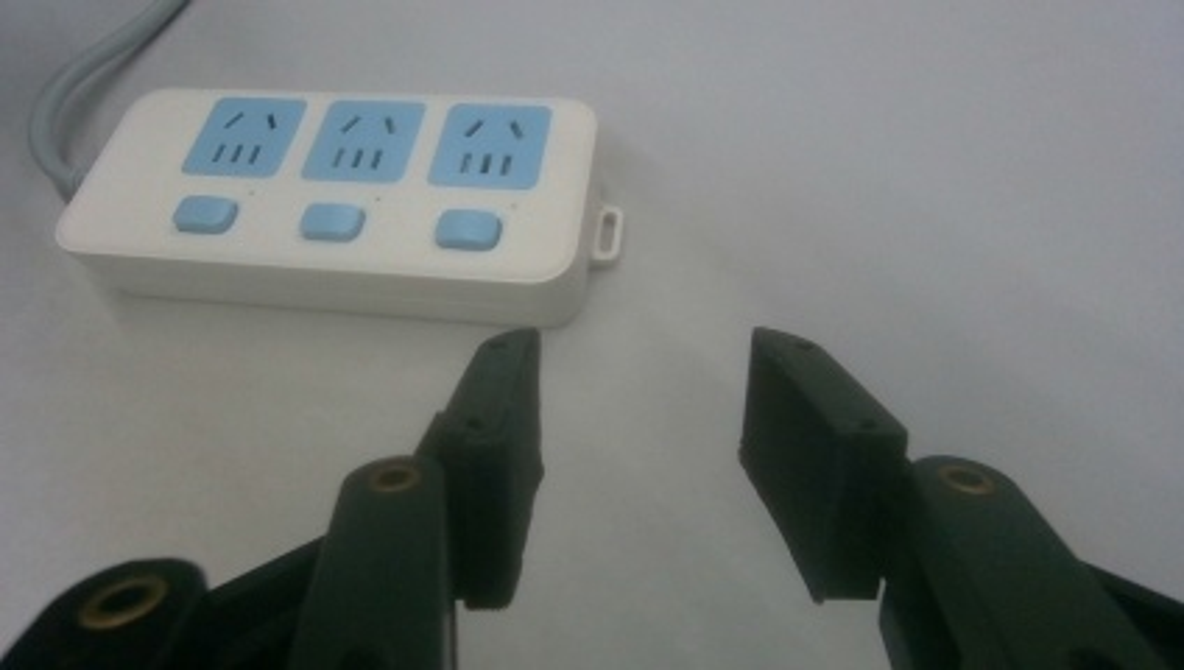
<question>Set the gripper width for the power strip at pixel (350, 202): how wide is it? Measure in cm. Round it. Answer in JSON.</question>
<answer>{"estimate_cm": 7}</answer>
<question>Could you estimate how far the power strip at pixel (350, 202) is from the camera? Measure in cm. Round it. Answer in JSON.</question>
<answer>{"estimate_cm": 18}</answer>
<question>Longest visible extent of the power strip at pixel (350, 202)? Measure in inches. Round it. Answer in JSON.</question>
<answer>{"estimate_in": 7}</answer>
